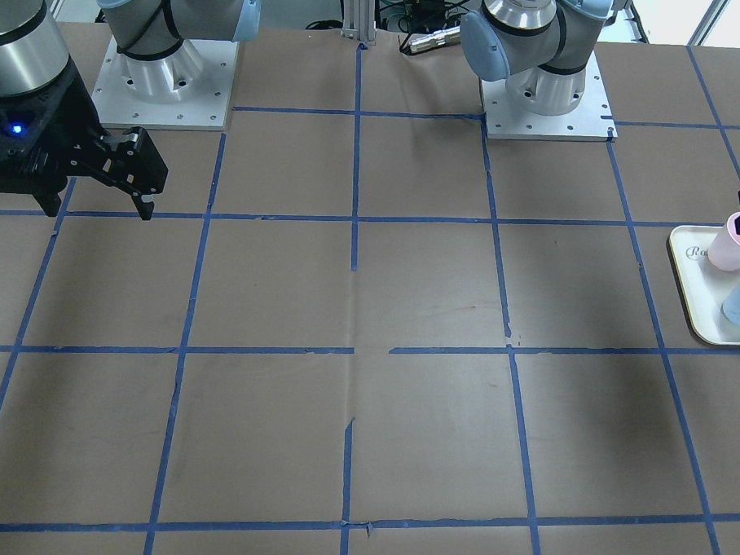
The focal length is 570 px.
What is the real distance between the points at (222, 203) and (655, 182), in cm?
77.7
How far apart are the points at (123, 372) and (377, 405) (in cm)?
37.2
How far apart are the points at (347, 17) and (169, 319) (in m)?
0.699
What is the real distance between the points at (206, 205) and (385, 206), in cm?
30.8
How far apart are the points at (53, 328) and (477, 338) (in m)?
0.637
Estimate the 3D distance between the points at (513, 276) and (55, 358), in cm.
70.7
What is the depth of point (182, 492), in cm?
74.2
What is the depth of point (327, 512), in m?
0.740
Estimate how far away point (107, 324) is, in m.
0.859
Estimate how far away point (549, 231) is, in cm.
97.5
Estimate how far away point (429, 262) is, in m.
0.935
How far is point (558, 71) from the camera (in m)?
1.026
